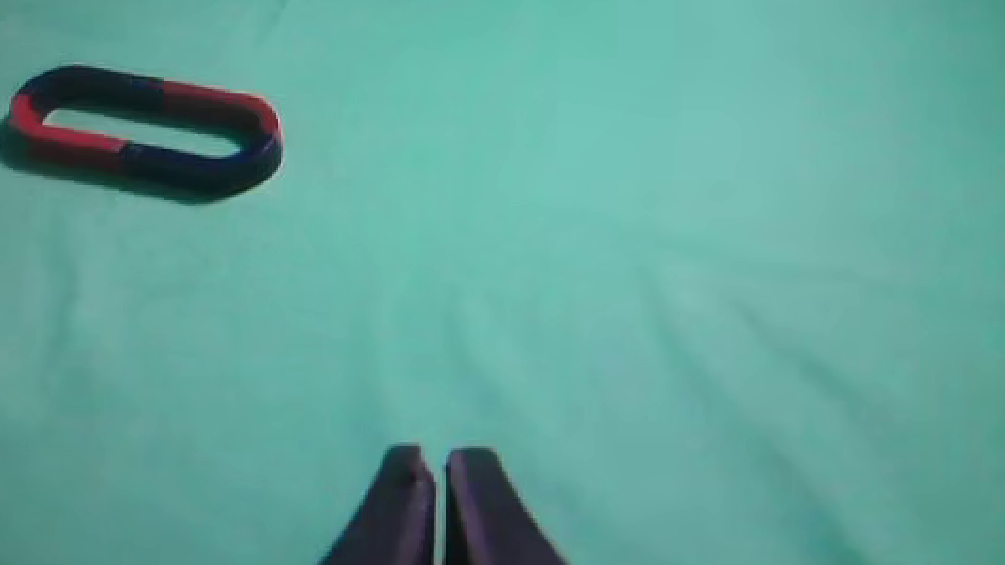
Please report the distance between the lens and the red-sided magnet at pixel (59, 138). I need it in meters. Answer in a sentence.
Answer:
The depth of the red-sided magnet at pixel (59, 138) is 0.541 m.
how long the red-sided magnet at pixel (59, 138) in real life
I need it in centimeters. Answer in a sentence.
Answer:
The object referred to as the red-sided magnet at pixel (59, 138) is roughly 16.6 cm long.
